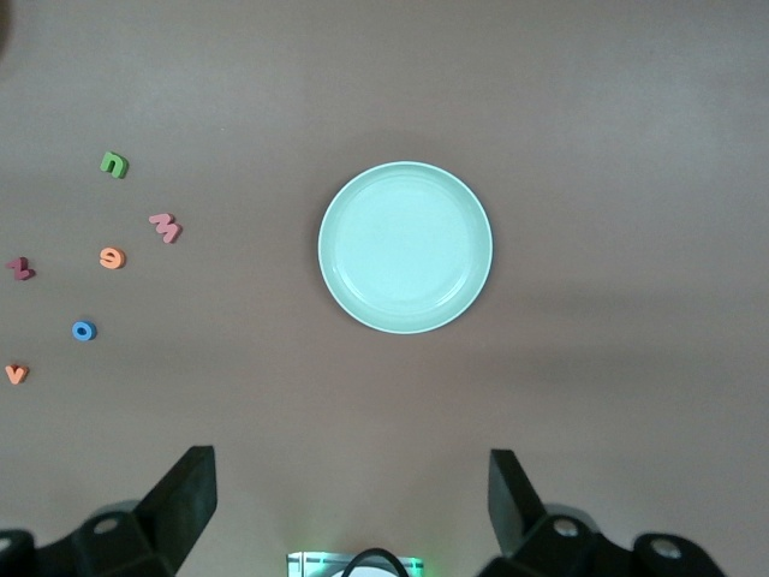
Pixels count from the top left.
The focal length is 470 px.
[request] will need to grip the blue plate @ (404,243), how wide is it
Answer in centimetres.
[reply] The blue plate @ (404,243) is approximately 19.8 cm in width.
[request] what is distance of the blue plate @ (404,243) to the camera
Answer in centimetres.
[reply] The blue plate @ (404,243) is at a depth of 54.9 cm.
